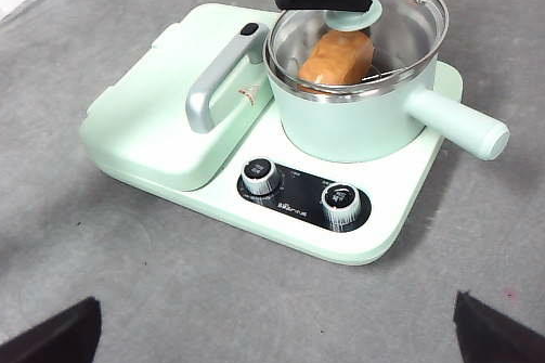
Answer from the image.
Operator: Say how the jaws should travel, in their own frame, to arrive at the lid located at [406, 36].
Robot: 116 millimeters right, then 46 millimeters up, then 356 millimeters forward
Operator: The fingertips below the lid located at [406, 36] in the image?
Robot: yes
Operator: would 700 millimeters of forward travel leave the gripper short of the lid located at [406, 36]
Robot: no
